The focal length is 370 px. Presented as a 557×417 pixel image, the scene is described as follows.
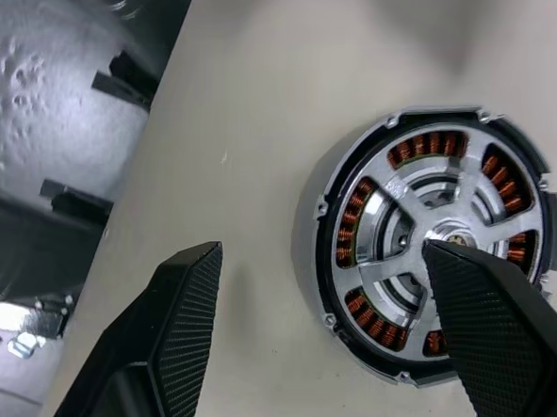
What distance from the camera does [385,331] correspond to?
0.393 feet

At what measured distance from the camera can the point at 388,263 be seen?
117 mm

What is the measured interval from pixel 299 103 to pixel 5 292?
1.034 feet

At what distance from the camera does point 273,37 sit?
5.51 inches

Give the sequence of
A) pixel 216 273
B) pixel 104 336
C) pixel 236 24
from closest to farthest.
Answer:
pixel 104 336, pixel 216 273, pixel 236 24

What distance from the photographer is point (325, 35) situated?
0.143 metres

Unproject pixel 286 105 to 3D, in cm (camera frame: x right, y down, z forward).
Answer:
(0.3, -3.9, 14.1)

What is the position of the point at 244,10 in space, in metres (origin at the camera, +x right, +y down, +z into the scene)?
(-0.012, -0.073, 0.137)

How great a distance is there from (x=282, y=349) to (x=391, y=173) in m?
0.080

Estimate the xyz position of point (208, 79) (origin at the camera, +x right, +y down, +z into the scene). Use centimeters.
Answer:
(-2.5, -4.7, 13.6)

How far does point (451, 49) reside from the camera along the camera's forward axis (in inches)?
5.97

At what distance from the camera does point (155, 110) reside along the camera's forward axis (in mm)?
132

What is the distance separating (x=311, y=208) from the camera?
0.463ft

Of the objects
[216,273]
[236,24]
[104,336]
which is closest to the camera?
[104,336]

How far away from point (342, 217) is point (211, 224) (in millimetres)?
49

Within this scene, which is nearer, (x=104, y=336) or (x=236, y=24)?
(x=104, y=336)

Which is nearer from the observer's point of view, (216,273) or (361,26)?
(216,273)

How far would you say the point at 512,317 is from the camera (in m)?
0.063

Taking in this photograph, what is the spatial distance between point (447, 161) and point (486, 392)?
0.073 m

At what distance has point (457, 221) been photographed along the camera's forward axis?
11.6 centimetres

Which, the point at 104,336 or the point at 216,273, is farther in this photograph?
the point at 216,273

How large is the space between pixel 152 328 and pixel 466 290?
0.211 feet

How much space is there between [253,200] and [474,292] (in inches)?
3.28
